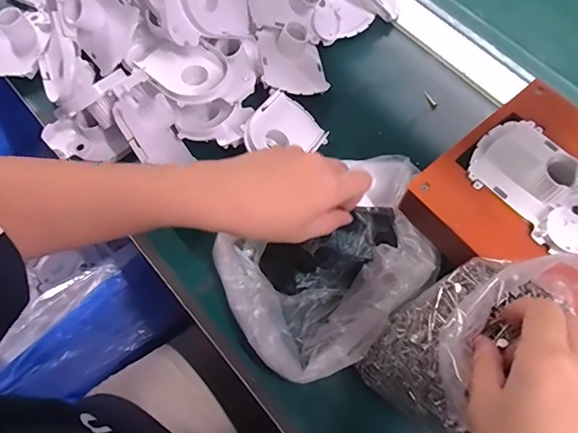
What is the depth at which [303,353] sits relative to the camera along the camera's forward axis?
0.34 m

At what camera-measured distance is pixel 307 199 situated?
0.29m

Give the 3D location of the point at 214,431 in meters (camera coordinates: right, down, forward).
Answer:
(-0.080, 0.231, 0.475)

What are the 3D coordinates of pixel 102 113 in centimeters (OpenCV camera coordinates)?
(-16.0, -8.9, 38.0)

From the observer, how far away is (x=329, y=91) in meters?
0.43

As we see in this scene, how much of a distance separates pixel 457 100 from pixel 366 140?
0.10 meters

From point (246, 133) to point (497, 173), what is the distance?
0.20 m

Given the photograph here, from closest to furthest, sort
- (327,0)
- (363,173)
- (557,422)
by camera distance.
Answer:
(557,422) → (363,173) → (327,0)

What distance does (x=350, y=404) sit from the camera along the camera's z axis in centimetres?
33.1

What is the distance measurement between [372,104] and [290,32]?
105mm

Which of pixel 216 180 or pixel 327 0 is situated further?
pixel 327 0

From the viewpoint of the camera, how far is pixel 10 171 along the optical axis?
28.7cm

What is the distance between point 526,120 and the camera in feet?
1.13

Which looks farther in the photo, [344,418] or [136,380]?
[136,380]

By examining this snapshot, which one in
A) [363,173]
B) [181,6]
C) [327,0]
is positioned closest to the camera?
[363,173]

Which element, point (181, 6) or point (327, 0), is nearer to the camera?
point (181, 6)

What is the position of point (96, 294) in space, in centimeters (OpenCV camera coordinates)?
(-23.0, 9.3, 52.7)

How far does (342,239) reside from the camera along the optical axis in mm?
385

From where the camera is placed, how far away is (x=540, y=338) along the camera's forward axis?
0.693ft

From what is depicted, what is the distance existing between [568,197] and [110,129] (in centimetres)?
37.9

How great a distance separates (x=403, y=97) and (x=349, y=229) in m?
0.15

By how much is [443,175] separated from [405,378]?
0.491 ft

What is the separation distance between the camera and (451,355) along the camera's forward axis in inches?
9.58
